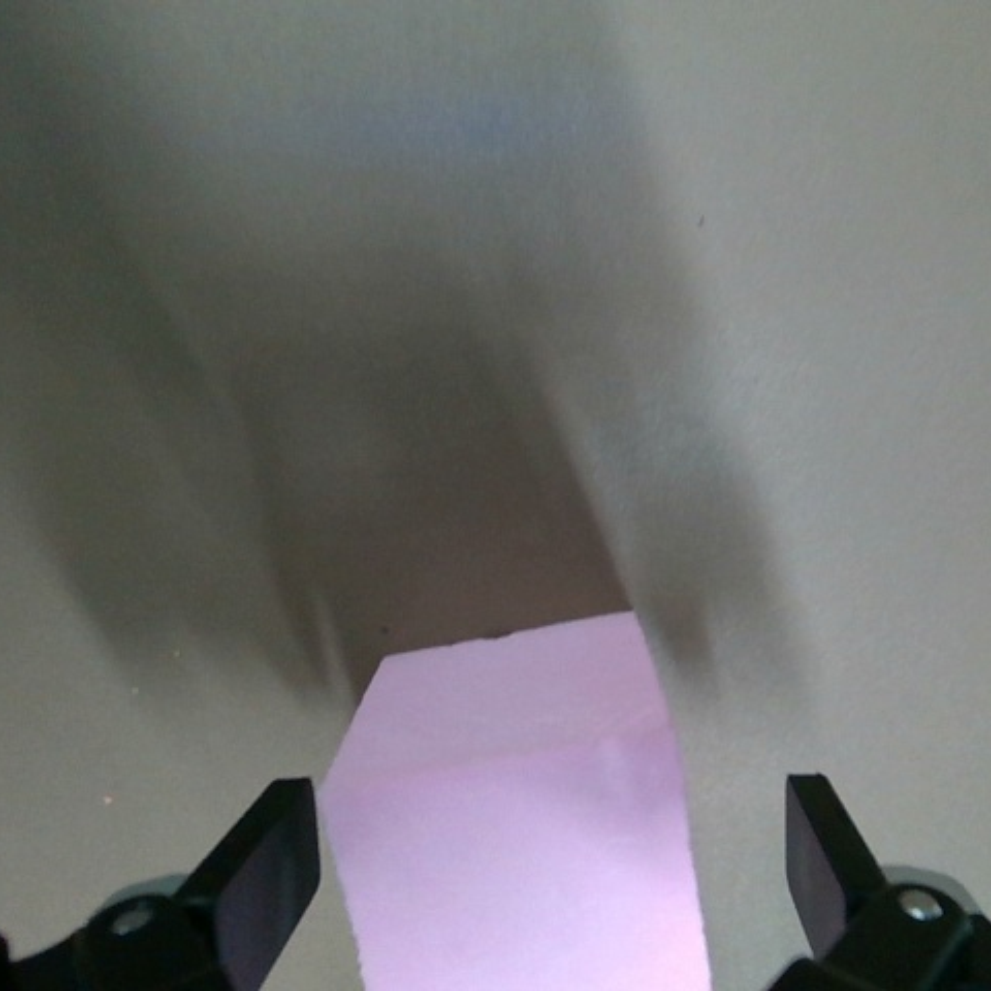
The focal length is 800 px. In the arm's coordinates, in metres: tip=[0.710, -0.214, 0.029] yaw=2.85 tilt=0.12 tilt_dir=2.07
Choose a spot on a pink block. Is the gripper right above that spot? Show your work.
Pink block: at (506, 814)
Going straight down, the gripper lands at: (552, 789)
Gap right in the picture ~ -0.009 m
Gap up in the picture ~ 0.011 m (measured in the arm's xy plane; from this camera angle, the point appears below the landing spot)
Picture right, in the arm's axes = (cos(yaw), sin(yaw)) = (cos(2.85), sin(2.85)) = (-0.958, 0.287)
Picture up, in the arm's axes = (-sin(yaw), cos(yaw)) = (-0.287, -0.958)
Move = gap right * picture right + gap up * picture up = -0.009 * (-0.958, 0.287) + 0.011 * (-0.287, -0.958) = (0.005, -0.013) m
Goal = tip + move = (0.710, -0.214) + (0.005, -0.013) = (0.715, -0.227) m
Distance to move = sqrt(0.005**2 + (-0.013)**2) = 0.014 m
Lined up (within 0.02 m)? 0.014 < 0.02, so yes
